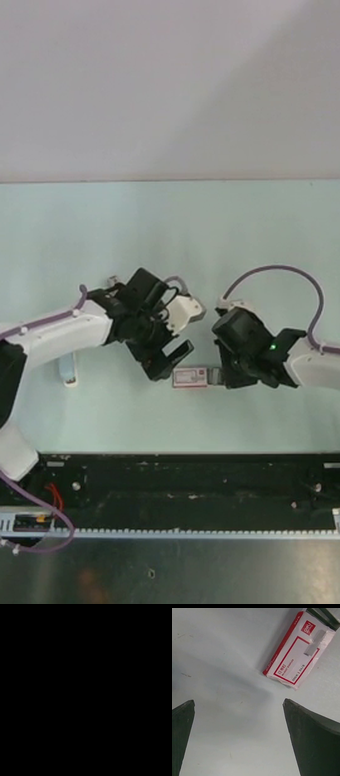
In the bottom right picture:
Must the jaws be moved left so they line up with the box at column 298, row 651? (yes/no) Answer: no
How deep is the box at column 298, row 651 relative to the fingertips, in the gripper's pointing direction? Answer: 37 mm
